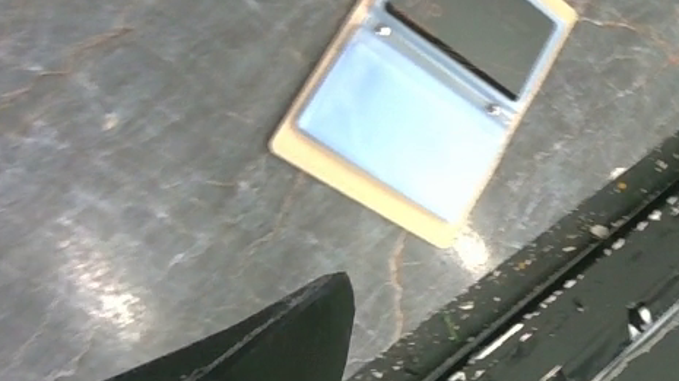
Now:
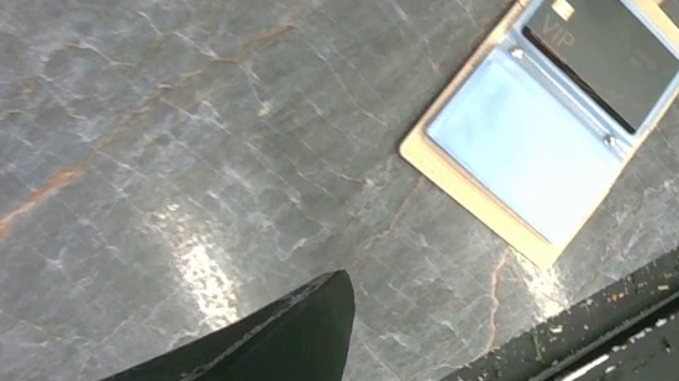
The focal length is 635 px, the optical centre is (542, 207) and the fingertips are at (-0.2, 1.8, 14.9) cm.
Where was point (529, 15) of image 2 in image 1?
out of view
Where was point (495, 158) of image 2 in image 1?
[375, 143]
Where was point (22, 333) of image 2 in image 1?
out of view
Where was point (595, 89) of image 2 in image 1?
[470, 60]
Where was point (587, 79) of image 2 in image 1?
[461, 50]
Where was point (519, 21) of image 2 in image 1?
out of view
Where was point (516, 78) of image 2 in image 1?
[385, 57]
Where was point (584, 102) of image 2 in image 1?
[460, 74]
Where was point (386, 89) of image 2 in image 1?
[246, 85]
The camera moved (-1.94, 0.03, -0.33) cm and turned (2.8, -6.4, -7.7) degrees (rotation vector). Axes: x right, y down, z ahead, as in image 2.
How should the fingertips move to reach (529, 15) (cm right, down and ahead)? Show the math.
In image 1: out of view, so can't triangulate
Depth by eye ≈ 33.1 cm
Right of the camera = (x − centre x) × depth ÷ focal length = (529 − 542) × 33.1 ÷ 635 = -0.7 cm
Down from the camera = (y − centre y) × depth ÷ focal length = (15 − 207) × 33.1 ÷ 635 = -10.0 cm
Offset = (right, down, depth) − fingertips = (-0.7, -10.0, 33.1) − (-0.2, 1.8, 14.9) = (-0.5, -11.8, 18.2) cm
Would closing now pinch that exact spot? no
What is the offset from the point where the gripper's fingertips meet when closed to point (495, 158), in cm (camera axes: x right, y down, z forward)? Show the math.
In image 1: (375, 143)
Lens distortion: small
Without the rotation = (375, 143) rotated by (-2.8, 6.4, 7.7) degrees = (457, 159)
Shift in x = 457 − 495 = -38 px
Pixels from centre = 457 − 542 = -85 px
Depth = (focal length × move right − pixels from centre × move ahead) ÷ shift = (635 × (-1.94) − (-85) × (-0.33)) ÷ (-38) = (-1231.9 − 28.05) ÷ (-38) = -1259.95 ÷ (-38) = 33.2 cm
Right of the camera = (x − centre x) × depth ÷ focal length = (495 − 542) × 33.2 ÷ 635 = -2.5 cm
Down from the camera = (y − centre y) × depth ÷ focal length = (158 − 207) × 33.2 ÷ 635 = -2.6 cm
Offset = (right, down, depth) − fingertips = (-2.5, -2.6, 33.2) − (-0.2, 1.8, 14.9) = (-2.3, -4.4, 18.3) cm
Would closing now pinch that exact spot? no
